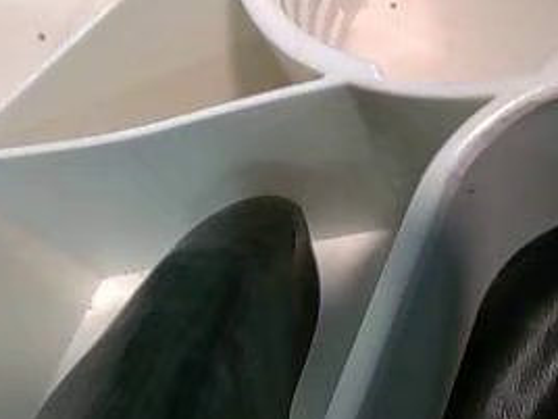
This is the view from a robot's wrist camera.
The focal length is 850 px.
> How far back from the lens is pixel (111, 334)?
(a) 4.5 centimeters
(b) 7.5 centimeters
(b) 7.5 centimeters
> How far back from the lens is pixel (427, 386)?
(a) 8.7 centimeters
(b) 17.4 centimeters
(a) 8.7 centimeters
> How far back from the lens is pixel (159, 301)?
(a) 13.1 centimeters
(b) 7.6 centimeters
(b) 7.6 centimeters
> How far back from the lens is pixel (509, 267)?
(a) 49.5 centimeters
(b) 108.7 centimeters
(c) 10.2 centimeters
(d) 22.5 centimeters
(c) 10.2 centimeters
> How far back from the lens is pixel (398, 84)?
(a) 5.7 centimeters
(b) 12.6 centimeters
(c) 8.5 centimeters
(c) 8.5 centimeters
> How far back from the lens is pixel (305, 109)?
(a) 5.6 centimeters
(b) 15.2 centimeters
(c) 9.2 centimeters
(c) 9.2 centimeters
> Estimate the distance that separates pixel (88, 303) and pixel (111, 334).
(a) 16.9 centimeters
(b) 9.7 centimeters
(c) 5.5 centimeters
(c) 5.5 centimeters
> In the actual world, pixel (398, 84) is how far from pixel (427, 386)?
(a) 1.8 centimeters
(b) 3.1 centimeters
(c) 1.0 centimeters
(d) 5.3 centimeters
(b) 3.1 centimeters
